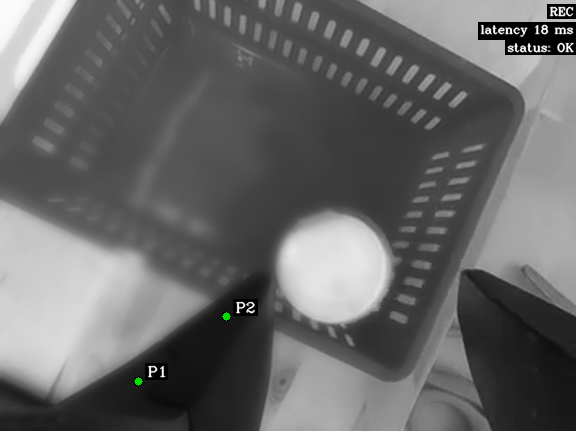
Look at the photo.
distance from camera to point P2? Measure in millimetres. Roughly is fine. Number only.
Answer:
85
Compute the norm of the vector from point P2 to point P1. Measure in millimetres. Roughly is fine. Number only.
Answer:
22
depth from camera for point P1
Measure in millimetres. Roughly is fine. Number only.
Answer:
65
